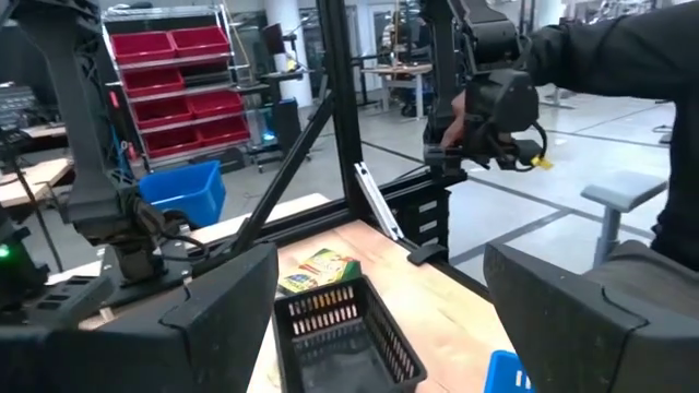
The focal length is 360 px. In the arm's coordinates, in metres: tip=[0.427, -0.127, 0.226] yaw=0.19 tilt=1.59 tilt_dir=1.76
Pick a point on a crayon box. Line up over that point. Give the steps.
Crayon box: at (319, 269)
Where the gripper would land: below the image
Offset right in the image ≈ -0.089 m
Offset up in the image ≈ 0.325 m
Image right, in the arm's axes = (cos(yaw), sin(yaw)) = (cos(0.19), sin(0.19)) = (0.982, 0.189)
Image up, in the arm's axes = (-sin(yaw), cos(yaw)) = (-0.189, 0.982)
Move = offset right * image right + offset up * image up = -0.089 * (0.982, 0.189) + 0.325 * (-0.189, 0.982) = (-0.149, 0.302) m
Goal = tip + move = (0.427, -0.127) + (-0.149, 0.302) = (0.278, 0.175) m
Length of the move = sqrt((-0.149)^2 + 0.302^2) = 0.337 m
Lined up already (within 0.02 m)? 0.337 >= 0.02, so no
